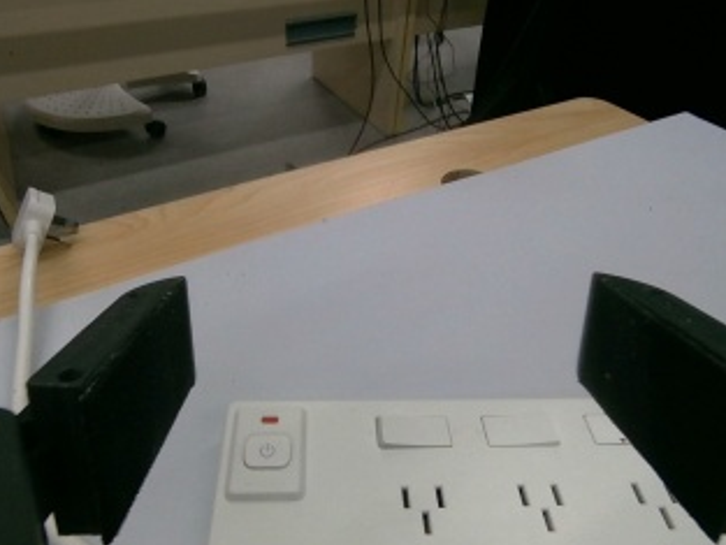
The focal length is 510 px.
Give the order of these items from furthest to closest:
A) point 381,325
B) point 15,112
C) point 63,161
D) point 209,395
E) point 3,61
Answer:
point 15,112 → point 63,161 → point 3,61 → point 381,325 → point 209,395

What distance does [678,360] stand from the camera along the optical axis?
79 millimetres

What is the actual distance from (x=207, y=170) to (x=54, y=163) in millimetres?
481

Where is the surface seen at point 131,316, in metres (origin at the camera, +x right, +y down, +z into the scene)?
(-0.038, 0.007, 0.081)

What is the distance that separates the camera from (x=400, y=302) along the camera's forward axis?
29.2 cm

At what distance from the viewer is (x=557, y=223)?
35.8cm

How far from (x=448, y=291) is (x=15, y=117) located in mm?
1954

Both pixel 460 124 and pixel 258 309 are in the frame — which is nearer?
pixel 258 309

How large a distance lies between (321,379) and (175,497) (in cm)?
8.4

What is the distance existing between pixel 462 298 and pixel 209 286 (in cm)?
14.8

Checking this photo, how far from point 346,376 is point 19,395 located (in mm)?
151

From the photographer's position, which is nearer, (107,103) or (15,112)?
(107,103)

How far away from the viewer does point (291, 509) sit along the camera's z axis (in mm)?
178

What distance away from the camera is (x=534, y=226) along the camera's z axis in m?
0.35

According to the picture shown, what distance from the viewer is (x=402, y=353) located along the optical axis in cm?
26.5

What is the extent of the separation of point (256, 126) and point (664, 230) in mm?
1549

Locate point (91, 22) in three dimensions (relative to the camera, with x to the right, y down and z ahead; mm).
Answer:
(-604, -558, 1080)

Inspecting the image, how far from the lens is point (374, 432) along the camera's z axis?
0.20 metres

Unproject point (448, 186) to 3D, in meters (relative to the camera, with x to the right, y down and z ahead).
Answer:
(0.064, -0.064, 0.383)

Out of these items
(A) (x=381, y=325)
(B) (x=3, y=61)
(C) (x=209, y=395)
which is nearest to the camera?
(C) (x=209, y=395)

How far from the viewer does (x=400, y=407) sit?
0.21 m

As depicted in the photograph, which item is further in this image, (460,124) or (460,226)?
(460,124)

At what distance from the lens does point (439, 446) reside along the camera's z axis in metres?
0.20
